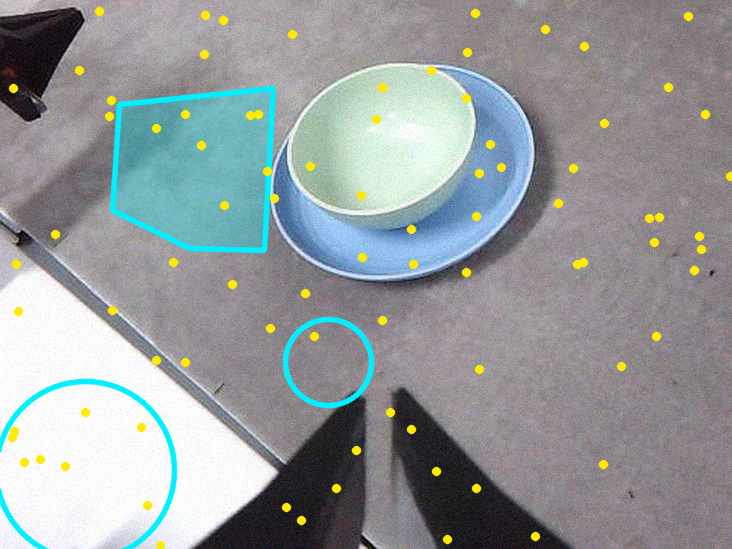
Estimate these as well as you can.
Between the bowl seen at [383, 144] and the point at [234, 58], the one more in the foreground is the bowl seen at [383, 144].
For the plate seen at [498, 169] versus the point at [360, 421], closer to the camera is the point at [360, 421].
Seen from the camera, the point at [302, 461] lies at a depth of ninety-five millimetres.
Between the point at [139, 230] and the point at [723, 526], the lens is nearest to the point at [723, 526].
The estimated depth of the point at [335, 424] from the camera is one hundred eight millimetres.
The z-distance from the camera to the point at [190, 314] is four hundred ninety-eight millimetres.
